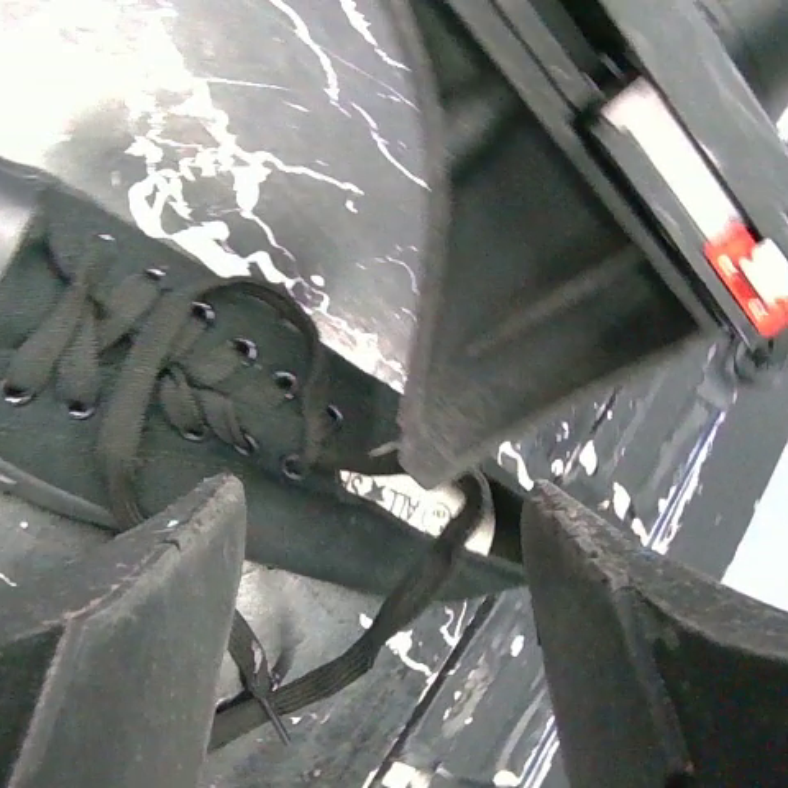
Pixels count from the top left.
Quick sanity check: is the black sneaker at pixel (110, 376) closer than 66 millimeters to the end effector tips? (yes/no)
no

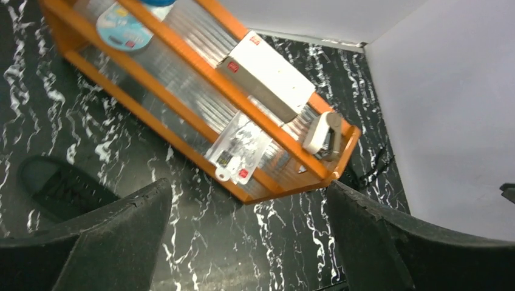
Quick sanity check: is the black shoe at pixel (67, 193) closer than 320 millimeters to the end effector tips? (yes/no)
no

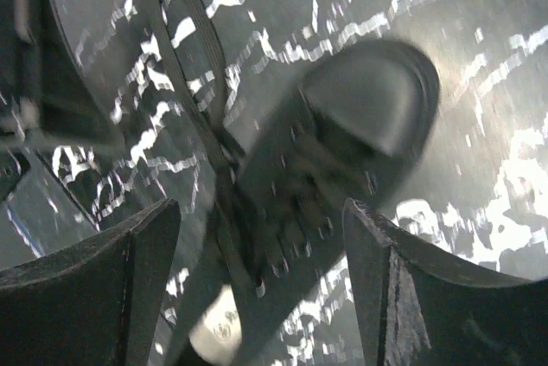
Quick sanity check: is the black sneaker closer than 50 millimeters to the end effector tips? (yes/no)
no

